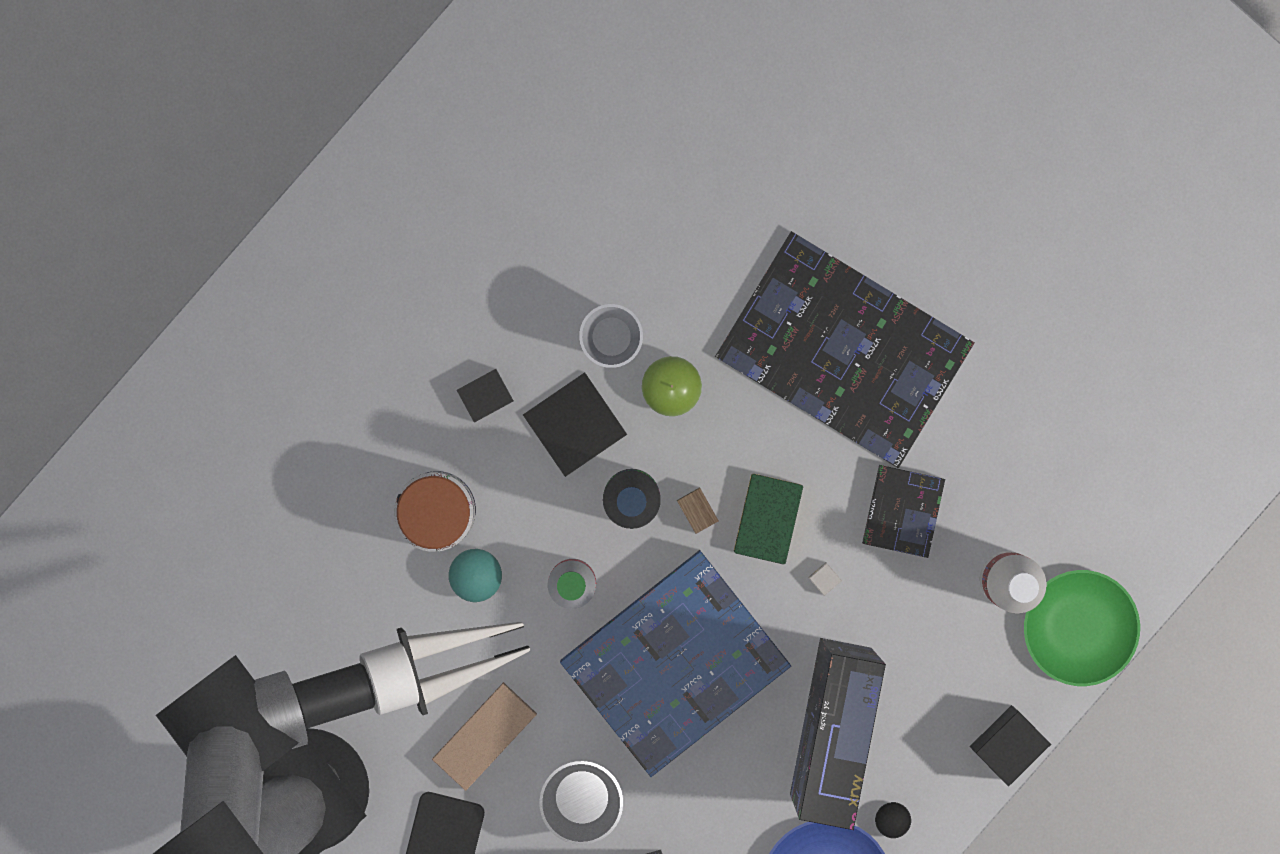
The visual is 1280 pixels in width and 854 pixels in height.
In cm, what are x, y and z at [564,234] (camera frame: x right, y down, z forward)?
(-8.0, -20.4, 546.6)

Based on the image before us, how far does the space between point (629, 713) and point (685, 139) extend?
0.611 m

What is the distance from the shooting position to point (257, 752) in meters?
5.019

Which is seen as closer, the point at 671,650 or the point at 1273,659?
the point at 671,650

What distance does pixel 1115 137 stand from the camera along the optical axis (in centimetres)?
546.6

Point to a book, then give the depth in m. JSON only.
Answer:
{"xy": [844, 349], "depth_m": 5.452}

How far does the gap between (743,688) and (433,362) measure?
18.79 inches

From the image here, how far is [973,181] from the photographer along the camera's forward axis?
5.466m

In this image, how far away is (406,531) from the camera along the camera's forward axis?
535.5 cm

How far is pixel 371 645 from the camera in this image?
5470 mm

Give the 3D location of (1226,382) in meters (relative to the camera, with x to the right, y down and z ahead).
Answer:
(0.622, -0.047, 5.468)

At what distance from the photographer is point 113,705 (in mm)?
5470

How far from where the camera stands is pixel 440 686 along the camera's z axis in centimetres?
509.8

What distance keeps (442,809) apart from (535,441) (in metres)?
0.402

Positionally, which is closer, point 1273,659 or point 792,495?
point 792,495

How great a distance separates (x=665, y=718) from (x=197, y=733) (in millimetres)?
602

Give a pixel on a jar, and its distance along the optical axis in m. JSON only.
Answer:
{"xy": [434, 511], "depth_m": 5.355}

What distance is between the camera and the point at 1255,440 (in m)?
5.469
